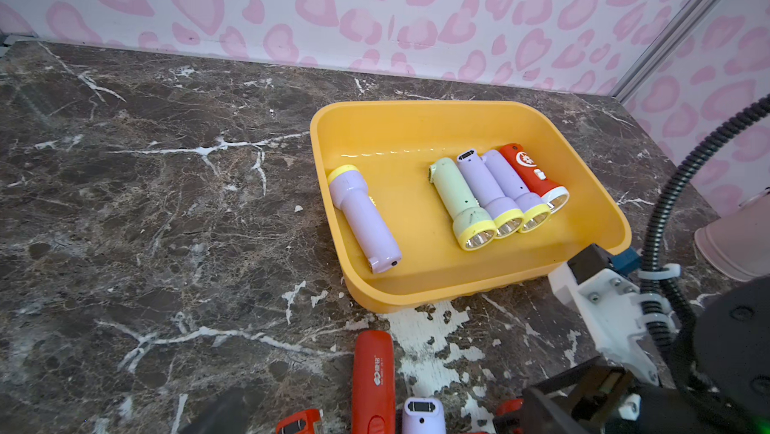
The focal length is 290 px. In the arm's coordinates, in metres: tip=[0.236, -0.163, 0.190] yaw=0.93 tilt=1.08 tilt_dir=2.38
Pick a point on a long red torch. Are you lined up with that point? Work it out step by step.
Long red torch: pixel (371, 428)
Going straight down, the gripper lands at: (335, 429)
Gap right in the image: about 0.023 m
Gap up in the image: about -0.001 m
Image right, in the arm's axes = (cos(yaw), sin(yaw)) = (cos(0.93), sin(0.93)) = (0.598, 0.802)
Image up, in the arm's axes = (-sin(yaw), cos(yaw)) = (-0.802, 0.598)
Move = gap right * image right + gap up * image up = 0.023 * (0.598, 0.802) + (-0.001) * (-0.802, 0.598) = (0.015, 0.018) m
New position = tip + move = (0.236, -0.163) + (0.015, 0.018) = (0.251, -0.145) m
Length of the move = sqrt(0.015^2 + 0.018^2) = 0.023 m
Lined up (within 0.02 m)? 0.023 >= 0.02, so no
